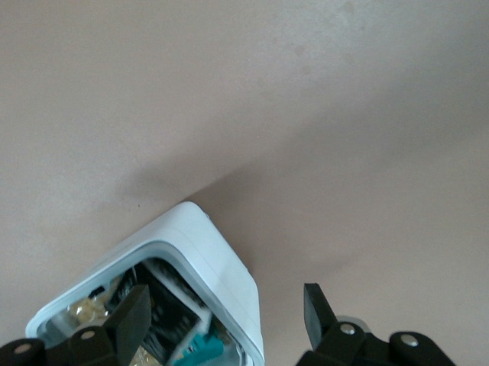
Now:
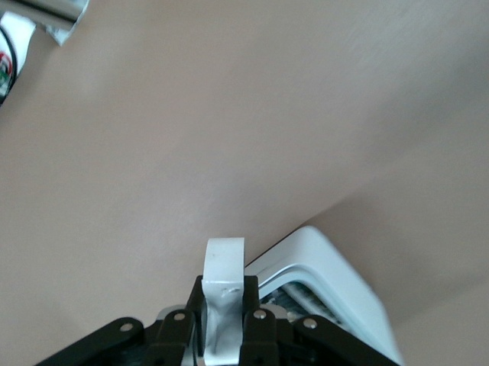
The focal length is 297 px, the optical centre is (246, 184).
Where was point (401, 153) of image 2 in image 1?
[291, 131]
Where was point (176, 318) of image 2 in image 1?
on the gripper
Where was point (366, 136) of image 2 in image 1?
[258, 108]
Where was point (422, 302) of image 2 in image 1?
[297, 281]
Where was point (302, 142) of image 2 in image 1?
[191, 107]
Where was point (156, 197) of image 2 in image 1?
[6, 153]
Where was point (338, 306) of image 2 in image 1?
[201, 286]
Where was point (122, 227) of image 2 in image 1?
out of view
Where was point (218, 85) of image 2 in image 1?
[94, 21]
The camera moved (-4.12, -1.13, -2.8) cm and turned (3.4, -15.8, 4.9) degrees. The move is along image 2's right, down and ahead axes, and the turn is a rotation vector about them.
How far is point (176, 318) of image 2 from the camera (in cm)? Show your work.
Match in image 1: it moves with the camera, so can't triangulate
Depth by eye ≈ 11.5 cm
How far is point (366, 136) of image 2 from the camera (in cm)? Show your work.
Match in image 1: (258, 108)
Lens distortion: small
With the camera's turn undone = (258, 108) rotated by (-3.4, 15.8, -4.9) degrees = (336, 119)
Disparity in x = 336 − 366 = -30 px
Pixels from centre = 336 − 246 = 90 px
Depth = (focal length × move right − pixels from centre × move ahead) / disparity = (297 × (-4.12) − 90 × (-2.8)) / (-30) = (-1223.64 − (-252)) / (-30) = -971.64 / (-30) = 32.4 cm
